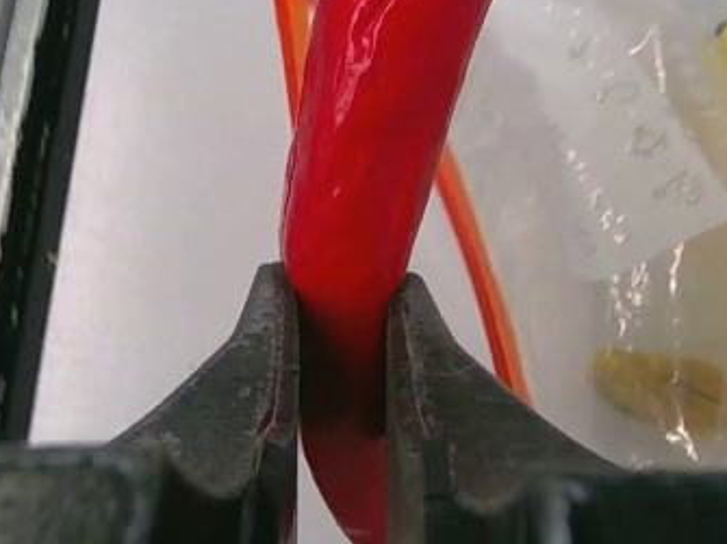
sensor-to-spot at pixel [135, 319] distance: 0.31 m
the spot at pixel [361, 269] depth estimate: 0.13 m
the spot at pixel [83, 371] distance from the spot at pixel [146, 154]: 0.08 m
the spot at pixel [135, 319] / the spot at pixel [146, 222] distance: 0.04 m
